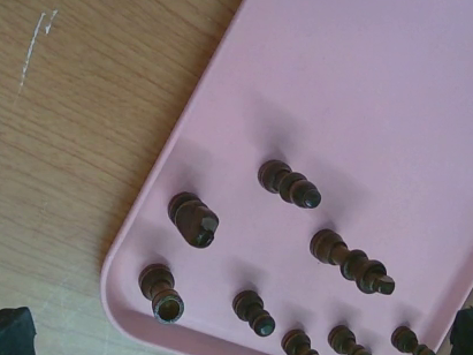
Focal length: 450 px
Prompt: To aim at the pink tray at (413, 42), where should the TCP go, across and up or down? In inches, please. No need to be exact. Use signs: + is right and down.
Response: (4, -1)

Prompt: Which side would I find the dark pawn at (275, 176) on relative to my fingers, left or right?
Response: right

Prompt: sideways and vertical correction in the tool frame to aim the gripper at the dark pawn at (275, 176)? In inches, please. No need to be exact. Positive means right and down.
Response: (1, 1)

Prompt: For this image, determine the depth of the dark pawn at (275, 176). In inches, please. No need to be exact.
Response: 9

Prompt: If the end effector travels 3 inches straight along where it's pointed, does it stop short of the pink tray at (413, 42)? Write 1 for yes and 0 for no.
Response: 1

